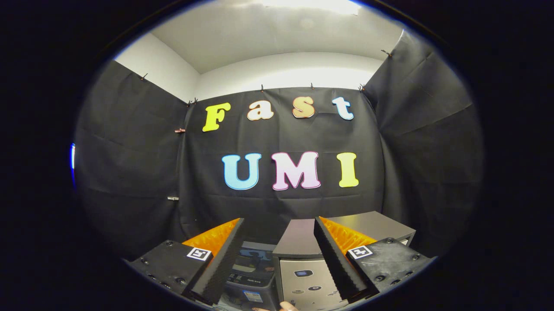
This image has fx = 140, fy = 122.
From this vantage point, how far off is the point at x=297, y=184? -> Around 97.6 centimeters.
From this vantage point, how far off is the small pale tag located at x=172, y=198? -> Around 88.9 centimeters.
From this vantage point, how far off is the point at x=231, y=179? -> Around 101.2 centimeters.
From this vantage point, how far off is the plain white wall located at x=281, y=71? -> Around 140.1 centimeters.
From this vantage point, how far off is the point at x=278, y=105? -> Around 114.7 centimeters.
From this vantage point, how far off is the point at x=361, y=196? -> Around 90.1 centimeters.
